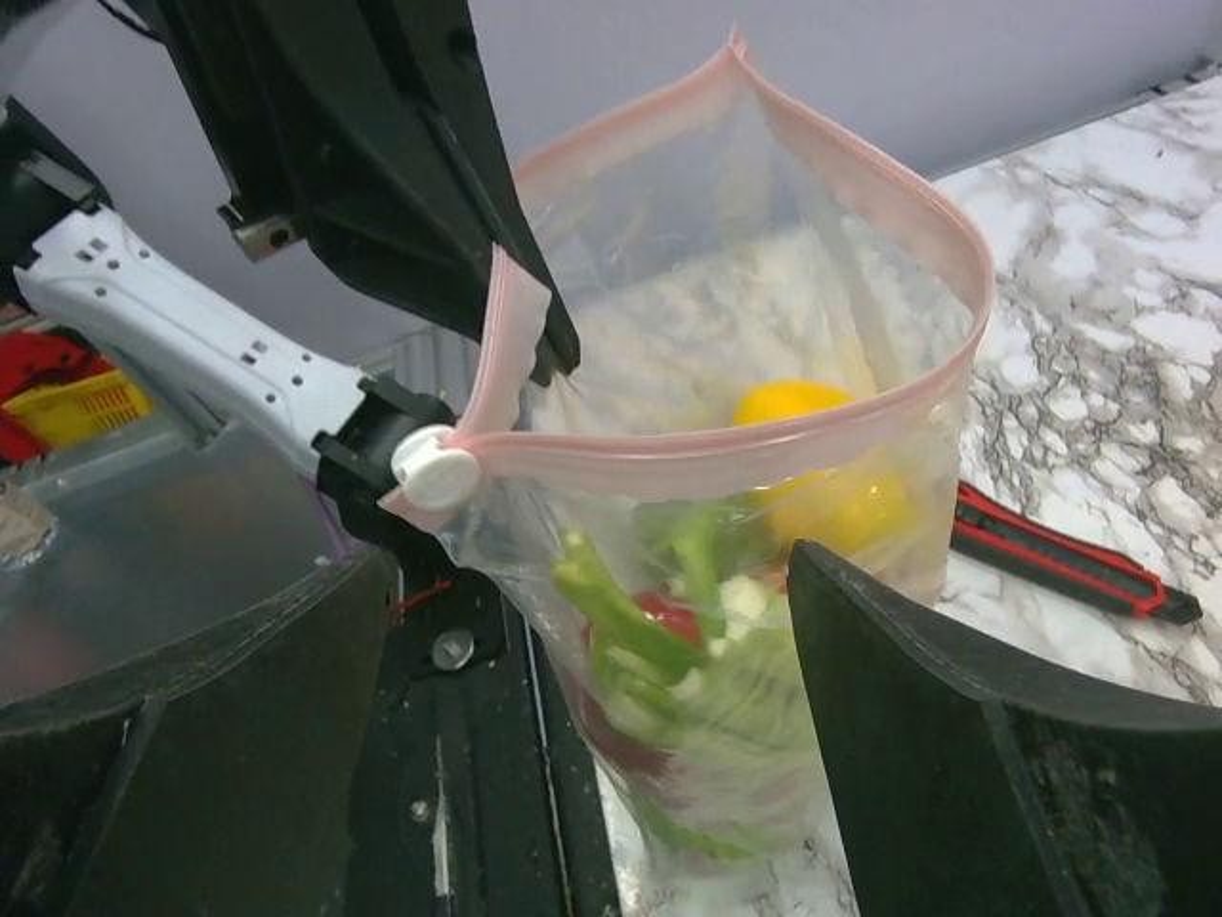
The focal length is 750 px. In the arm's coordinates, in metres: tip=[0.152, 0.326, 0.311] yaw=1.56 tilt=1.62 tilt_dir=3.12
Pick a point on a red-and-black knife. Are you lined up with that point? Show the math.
Red-and-black knife: pixel (995, 535)
Going straight down, the gripper lands at: (763, 906)
Gap right in the image ≈ 0.160 m
Gap up in the image ≈ 0.174 m
Image right, in the arm's axes = (cos(yaw), sin(yaw)) = (cos(1.56), sin(1.56)) = (0.011, 1.000)
Image up, in the arm's axes = (-sin(yaw), cos(yaw)) = (-1.000, 0.011)
Move = gap right × image right + gap up × image up = 0.160 × (0.011, 1.000) + 0.174 × (-1.000, 0.011) = (-0.172, 0.162) m
Goal = tip + move = (0.152, 0.326) + (-0.172, 0.162) = (-0.020, 0.488) m
Distance to move = √((-0.172)² + 0.162²) = 0.236 m
Lined up (within 0.02 m)? 0.236 ≥ 0.02, so no
